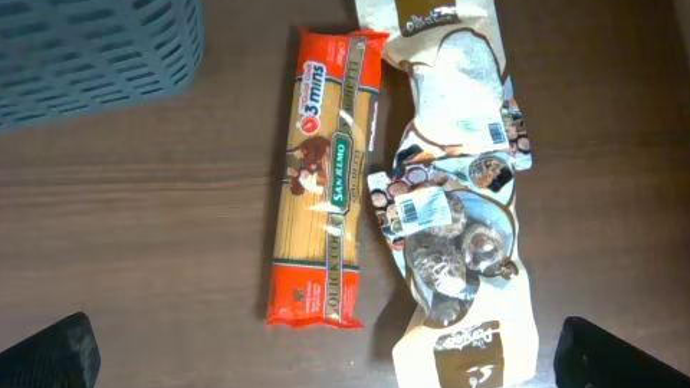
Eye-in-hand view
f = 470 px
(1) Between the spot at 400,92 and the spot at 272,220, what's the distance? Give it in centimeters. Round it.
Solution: 19
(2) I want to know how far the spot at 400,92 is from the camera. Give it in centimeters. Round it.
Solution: 50
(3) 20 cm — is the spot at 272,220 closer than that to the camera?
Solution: No
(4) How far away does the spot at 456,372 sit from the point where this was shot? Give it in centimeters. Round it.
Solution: 46
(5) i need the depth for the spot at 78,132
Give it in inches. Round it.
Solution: 18
